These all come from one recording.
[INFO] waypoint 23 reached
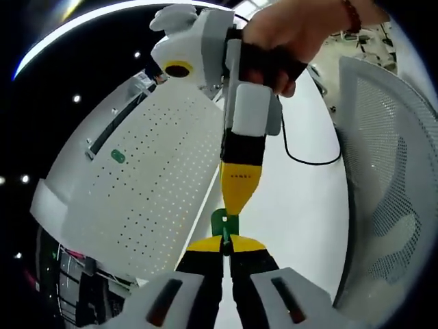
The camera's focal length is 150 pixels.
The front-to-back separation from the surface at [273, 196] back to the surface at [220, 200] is 12.7 centimeters.
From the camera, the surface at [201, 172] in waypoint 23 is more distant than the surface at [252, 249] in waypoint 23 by 42.2 centimeters.
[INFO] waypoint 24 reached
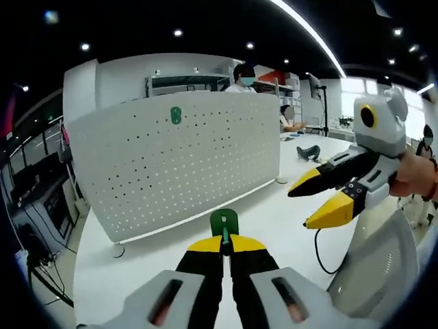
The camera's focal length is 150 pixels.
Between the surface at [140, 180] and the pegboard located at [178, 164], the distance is 11.0 centimeters.
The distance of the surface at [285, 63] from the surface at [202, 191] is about 496.3 centimeters.
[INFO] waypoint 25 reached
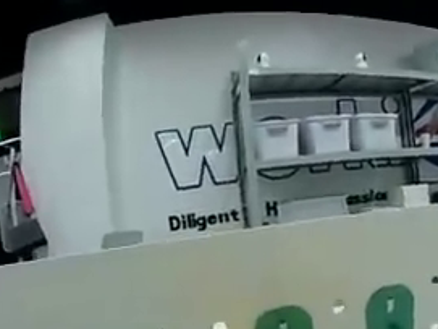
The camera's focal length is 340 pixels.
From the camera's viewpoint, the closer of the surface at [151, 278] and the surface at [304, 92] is the surface at [151, 278].
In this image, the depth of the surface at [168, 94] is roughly 263.1 centimeters.
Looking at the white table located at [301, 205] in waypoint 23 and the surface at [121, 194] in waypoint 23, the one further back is the surface at [121, 194] in waypoint 23.
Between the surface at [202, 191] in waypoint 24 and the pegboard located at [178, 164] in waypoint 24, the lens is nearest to the pegboard located at [178, 164] in waypoint 24.
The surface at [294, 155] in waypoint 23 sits 32.7 centimeters from the camera.
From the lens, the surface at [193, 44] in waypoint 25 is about 267.1 centimeters away.
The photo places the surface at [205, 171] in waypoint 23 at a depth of 51.4 centimeters.
